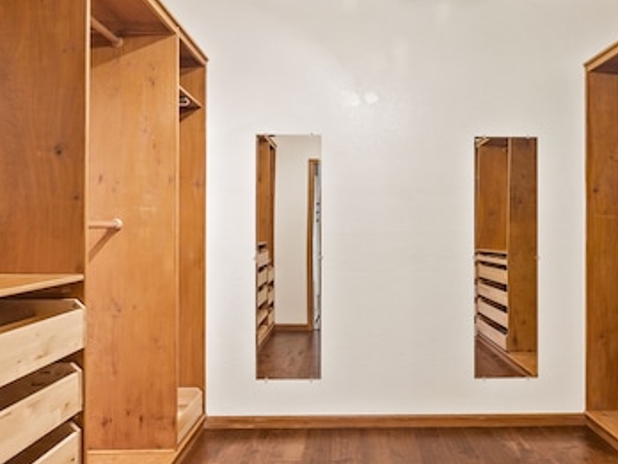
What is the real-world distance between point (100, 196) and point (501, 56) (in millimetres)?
2280

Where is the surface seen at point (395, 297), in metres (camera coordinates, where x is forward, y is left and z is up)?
(3.62, -0.49, -0.37)

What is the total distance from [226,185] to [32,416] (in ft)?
6.98

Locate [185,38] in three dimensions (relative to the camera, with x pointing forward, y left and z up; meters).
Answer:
(3.16, 0.59, 0.94)

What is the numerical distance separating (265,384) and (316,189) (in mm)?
1127

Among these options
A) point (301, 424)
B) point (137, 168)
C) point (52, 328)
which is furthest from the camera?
point (301, 424)

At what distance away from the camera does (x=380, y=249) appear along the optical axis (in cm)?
362

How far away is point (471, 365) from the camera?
141 inches

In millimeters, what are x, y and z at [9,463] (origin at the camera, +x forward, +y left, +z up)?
(1810, 803, -621)

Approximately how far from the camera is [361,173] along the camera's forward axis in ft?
11.9

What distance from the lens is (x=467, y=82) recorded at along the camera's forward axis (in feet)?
11.8

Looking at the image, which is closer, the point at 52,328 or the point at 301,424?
the point at 52,328

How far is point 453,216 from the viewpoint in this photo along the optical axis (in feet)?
11.8

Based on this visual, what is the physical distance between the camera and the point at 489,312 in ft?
11.7

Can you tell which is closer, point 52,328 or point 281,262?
point 52,328

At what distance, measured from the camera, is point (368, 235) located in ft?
11.9

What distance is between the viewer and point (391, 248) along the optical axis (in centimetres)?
362

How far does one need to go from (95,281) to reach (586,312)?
8.60ft

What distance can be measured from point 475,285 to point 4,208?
2.50m

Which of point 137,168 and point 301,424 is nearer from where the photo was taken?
point 137,168

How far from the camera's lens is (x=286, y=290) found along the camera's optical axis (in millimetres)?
3643

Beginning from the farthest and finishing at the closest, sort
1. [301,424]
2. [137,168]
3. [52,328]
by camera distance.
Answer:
[301,424], [137,168], [52,328]

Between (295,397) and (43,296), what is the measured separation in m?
1.99
